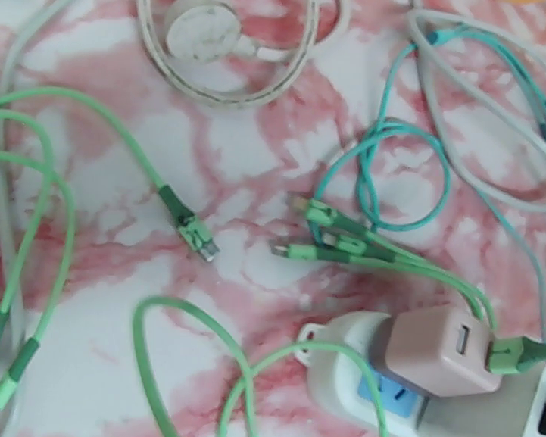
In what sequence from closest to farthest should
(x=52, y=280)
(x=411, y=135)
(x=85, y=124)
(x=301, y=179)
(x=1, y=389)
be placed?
1. (x=1, y=389)
2. (x=52, y=280)
3. (x=85, y=124)
4. (x=301, y=179)
5. (x=411, y=135)

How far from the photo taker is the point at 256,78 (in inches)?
10.34

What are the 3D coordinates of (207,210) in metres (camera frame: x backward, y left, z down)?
(-0.236, 0.030, -0.004)

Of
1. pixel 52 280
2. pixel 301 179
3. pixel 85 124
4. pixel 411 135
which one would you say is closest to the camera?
pixel 52 280

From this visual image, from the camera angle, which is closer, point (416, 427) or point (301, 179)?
point (416, 427)

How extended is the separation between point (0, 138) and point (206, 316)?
0.409 ft

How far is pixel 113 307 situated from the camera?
209mm

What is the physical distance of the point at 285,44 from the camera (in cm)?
27.5

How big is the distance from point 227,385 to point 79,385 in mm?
67

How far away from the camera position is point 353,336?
0.211m

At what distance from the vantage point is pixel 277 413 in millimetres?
227

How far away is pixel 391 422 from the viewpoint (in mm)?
212

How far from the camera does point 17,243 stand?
19.8 centimetres

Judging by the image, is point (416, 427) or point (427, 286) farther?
point (427, 286)

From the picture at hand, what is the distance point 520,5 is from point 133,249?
39.3 cm

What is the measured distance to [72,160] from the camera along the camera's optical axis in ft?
0.706

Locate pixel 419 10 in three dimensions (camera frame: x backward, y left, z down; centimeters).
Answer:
(-32.1, -9.7, -14.7)

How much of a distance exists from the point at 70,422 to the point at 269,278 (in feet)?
0.372

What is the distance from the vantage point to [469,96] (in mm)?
328

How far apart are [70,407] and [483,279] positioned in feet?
0.800

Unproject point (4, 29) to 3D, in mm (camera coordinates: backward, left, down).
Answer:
(-213, 134, -98)

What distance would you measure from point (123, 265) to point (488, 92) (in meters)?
0.276

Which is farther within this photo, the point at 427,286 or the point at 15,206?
the point at 427,286
